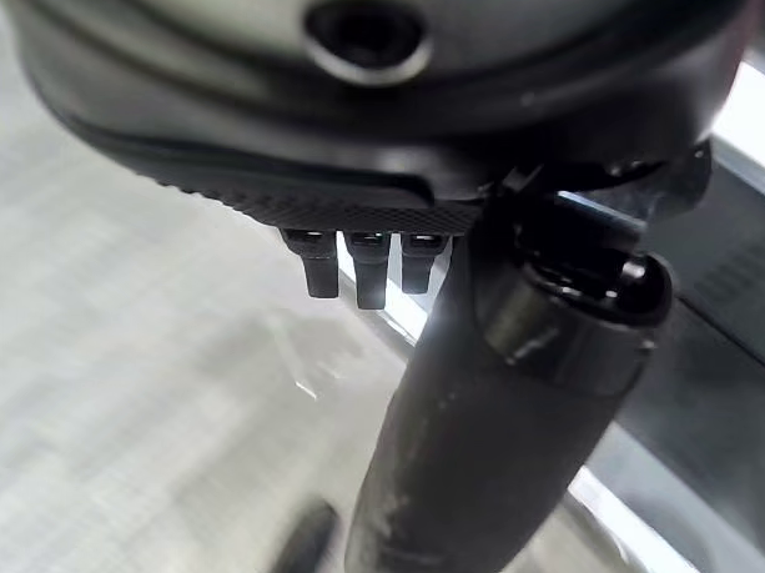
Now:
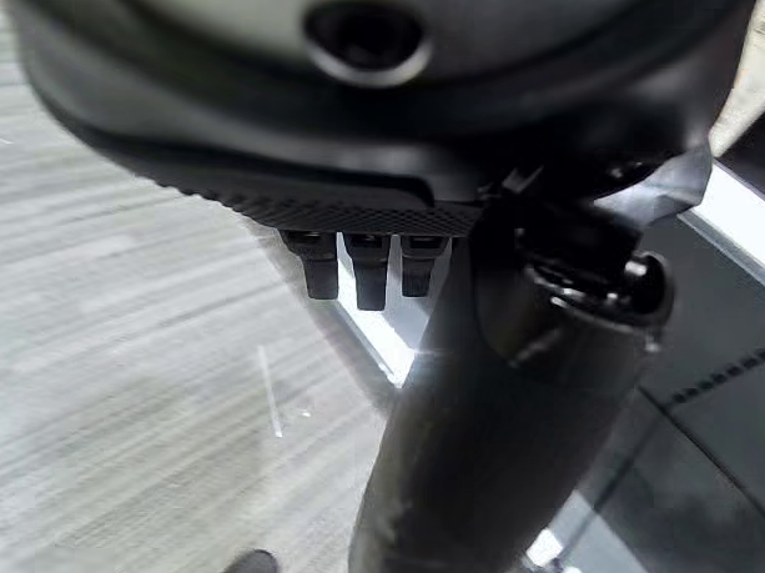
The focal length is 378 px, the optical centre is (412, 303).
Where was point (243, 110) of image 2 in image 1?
on the gripper
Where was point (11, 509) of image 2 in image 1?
[83, 501]
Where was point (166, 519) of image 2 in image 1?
[218, 485]
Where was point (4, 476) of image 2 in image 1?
[68, 475]
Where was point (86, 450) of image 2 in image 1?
[133, 439]
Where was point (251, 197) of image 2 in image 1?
on the gripper
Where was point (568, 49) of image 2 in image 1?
on the gripper
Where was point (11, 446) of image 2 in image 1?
[67, 448]
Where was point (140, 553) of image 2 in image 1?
[203, 516]
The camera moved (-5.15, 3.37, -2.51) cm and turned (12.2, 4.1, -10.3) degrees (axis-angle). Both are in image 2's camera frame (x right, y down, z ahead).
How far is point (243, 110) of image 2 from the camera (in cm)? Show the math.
Same point in image 1: it moves with the camera, so can't triangulate
Depth by eye ≈ 4.9 cm
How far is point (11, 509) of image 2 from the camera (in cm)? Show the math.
Same point in image 1: (83, 501)
Lens distortion: too large to triangulate
Depth by eye ≈ 44.5 cm
